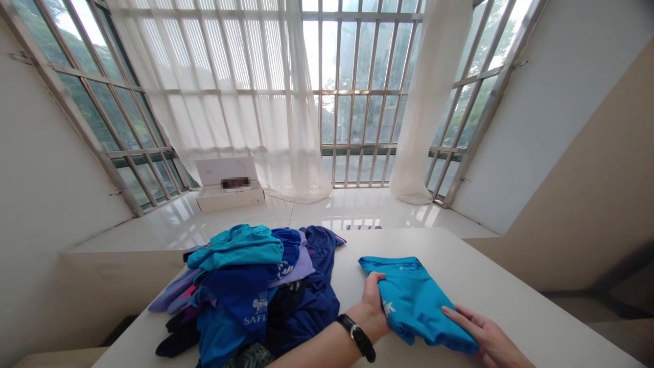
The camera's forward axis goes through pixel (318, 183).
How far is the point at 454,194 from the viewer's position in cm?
89.5

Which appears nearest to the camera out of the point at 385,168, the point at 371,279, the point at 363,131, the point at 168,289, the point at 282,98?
the point at 371,279

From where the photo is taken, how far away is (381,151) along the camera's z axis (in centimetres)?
117.3

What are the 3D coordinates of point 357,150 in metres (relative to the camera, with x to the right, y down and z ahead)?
(0.284, -0.315, 1.152)

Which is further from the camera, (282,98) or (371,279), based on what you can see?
(282,98)

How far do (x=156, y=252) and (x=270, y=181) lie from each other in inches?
30.93

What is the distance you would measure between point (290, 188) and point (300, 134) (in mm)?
483

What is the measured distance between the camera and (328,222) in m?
1.480

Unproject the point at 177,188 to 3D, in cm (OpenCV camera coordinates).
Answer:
(-105.5, 5.1, 118.3)

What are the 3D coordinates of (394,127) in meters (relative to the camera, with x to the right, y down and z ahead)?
(0.516, -0.500, 1.077)

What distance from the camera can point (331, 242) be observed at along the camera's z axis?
0.531m

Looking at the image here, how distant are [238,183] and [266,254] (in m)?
0.886

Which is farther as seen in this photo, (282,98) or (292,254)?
(282,98)

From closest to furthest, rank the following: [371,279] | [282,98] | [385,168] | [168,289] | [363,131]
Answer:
1. [371,279]
2. [168,289]
3. [282,98]
4. [363,131]
5. [385,168]

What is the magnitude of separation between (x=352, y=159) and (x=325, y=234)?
2.641ft

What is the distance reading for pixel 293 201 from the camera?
1.086m

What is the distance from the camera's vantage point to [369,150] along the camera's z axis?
1.145 m

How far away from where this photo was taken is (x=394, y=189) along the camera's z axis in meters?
1.076

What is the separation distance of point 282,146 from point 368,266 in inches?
36.99

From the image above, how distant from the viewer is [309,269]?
0.403m

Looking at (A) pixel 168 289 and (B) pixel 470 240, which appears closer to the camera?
(A) pixel 168 289

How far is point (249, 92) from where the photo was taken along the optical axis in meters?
0.921

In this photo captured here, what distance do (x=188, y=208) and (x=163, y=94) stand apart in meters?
1.078
